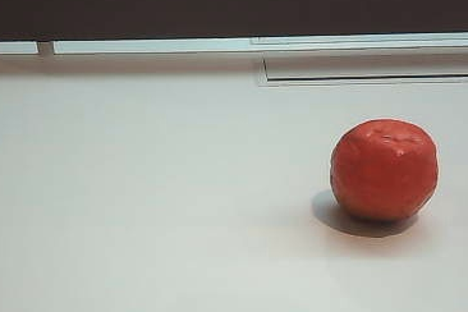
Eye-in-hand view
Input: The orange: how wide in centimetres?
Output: 7 cm
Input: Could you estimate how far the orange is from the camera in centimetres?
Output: 39 cm
